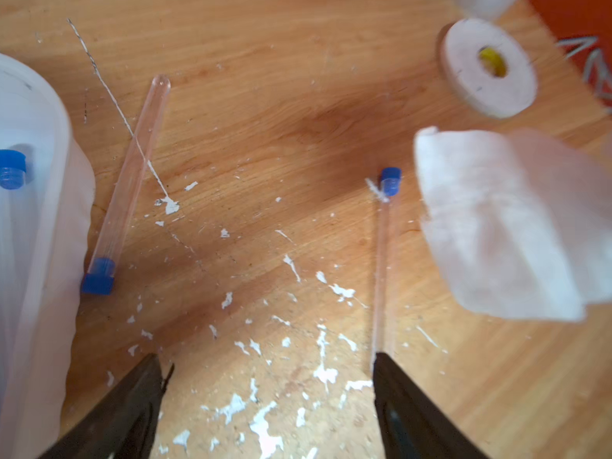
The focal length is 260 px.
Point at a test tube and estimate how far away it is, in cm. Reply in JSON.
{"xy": [105, 259], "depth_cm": 17.2}
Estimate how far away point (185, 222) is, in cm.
19.2
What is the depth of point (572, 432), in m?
0.211
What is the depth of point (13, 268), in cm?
15.9
